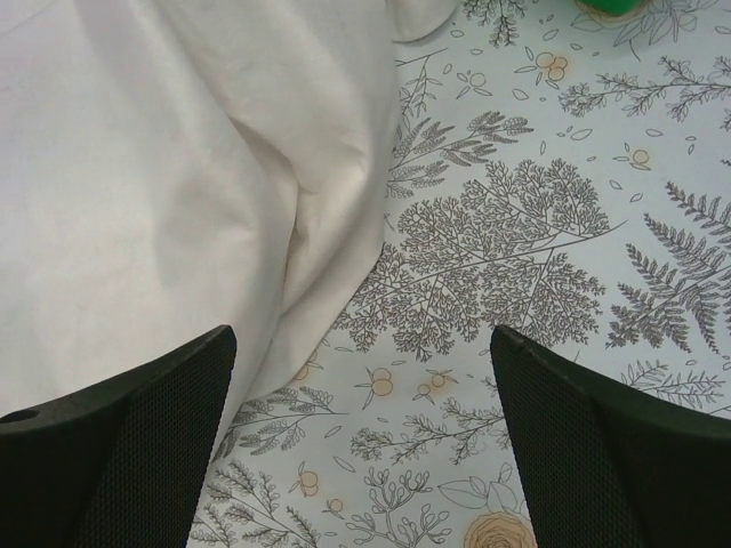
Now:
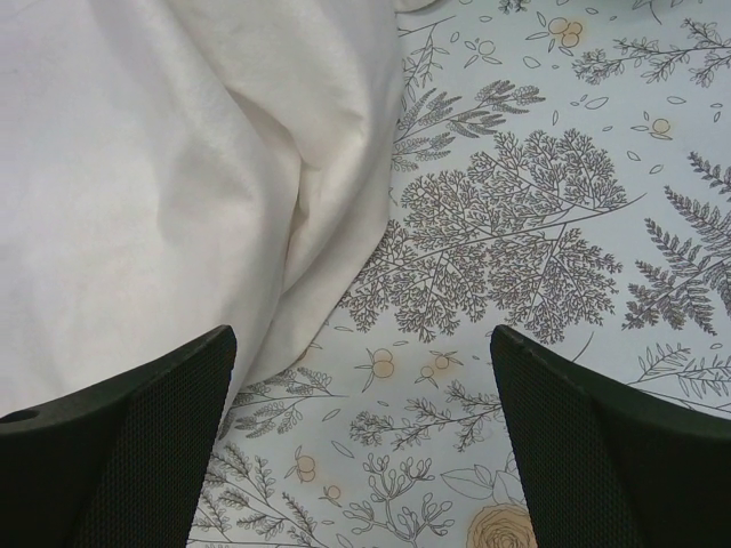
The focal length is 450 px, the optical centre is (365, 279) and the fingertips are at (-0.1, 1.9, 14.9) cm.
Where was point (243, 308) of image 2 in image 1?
[243, 329]
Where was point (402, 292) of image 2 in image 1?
[399, 314]
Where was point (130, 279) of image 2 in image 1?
[129, 300]
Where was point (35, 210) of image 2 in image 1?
[33, 231]
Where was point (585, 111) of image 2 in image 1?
[570, 142]
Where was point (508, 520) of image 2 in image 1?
[502, 527]
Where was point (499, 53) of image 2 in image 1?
[490, 85]
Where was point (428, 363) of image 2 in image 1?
[425, 381]
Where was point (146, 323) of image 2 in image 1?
[147, 344]
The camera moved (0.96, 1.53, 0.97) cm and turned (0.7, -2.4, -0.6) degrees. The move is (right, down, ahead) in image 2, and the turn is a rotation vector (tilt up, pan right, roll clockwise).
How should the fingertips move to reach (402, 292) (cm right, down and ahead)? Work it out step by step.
Same point in image 1: (399, 314)
Lens distortion: small
With the camera's turn undone = (399, 314) rotated by (-0.7, 2.4, 0.6) degrees = (418, 320)
Disparity in y = 320 - 292 = 28 px
Pixels from centre = 320 - 279 = 41 px
Depth = (focal length * move down - pixels from centre * move ahead) / disparity = (450 * 1.53 - 41 * 0.97) / 28 = (688.5 - 39.77) / 28 = 648.73 / 28 = 23.2 cm
Right of the camera = (x - centre x) * depth / focal length = (402 - 365) * 23.2 / 450 = 1.9 cm
Down from the camera = (y - centre y) * depth / focal length = (292 - 279) * 23.2 / 450 = 0.7 cm
Offset = (right, down, depth) - fingertips = (1.9, 0.7, 23.2) - (-0.1, 1.9, 14.9) = (2.0, -1.2, 8.3) cm
Would closing now pinch that exact spot? no
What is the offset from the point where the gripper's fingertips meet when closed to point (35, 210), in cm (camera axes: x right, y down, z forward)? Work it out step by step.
Same point in image 1: (33, 231)
Lens distortion: small
With the camera's turn undone = (33, 231) rotated by (-0.7, 2.4, 0.6) degrees = (62, 235)
Disparity in x = 62 - 35 = 27 px
Pixels from centre = 62 - 365 = -303 px
Depth = (focal length * move right - pixels from centre * move ahead) / disparity = (450 * 0.96 - (-303) * 0.97) / 27 = (432 - (-293.91)) / 27 = 725.91 / 27 = 26.9 cm
Right of the camera ~ -20.0 cm
Down from the camera ~ -4.2 cm
Offset = (right, down, depth) - fingertips = (-20.0, -4.2, 26.9) - (-0.1, 1.9, 14.9) = (-19.9, -6.1, 12.0) cm
Would closing now pinch that exact spot? no
